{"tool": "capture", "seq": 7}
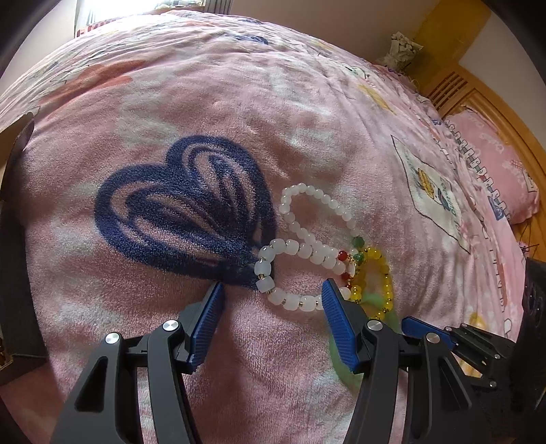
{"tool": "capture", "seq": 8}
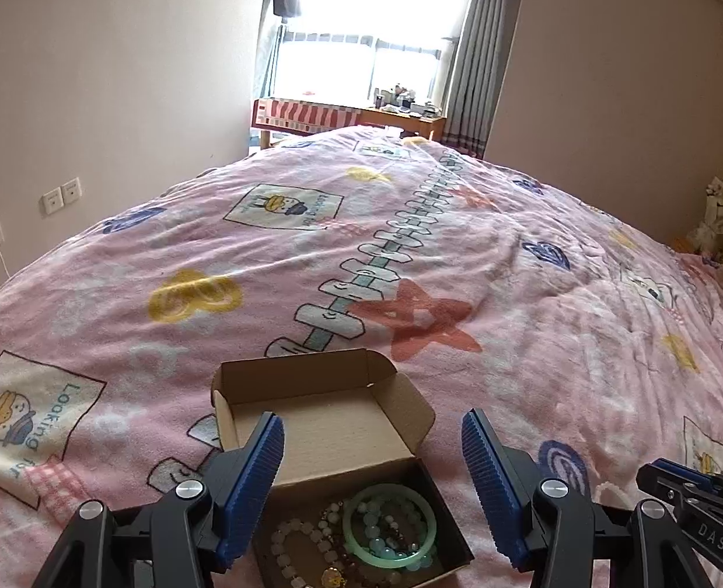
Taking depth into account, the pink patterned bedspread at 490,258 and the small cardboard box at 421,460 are forty-five centimetres apart.
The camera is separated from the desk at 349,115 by one hundred ninety-two centimetres.
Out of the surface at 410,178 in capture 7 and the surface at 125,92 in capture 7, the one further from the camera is the surface at 410,178 in capture 7.
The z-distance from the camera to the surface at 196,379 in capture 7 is eight centimetres.
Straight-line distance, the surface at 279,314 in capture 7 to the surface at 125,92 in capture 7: twenty-five centimetres.
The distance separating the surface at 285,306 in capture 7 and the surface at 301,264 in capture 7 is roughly three centimetres.
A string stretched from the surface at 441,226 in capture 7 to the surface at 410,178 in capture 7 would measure eight centimetres.
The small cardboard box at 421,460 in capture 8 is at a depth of twenty-seven centimetres.
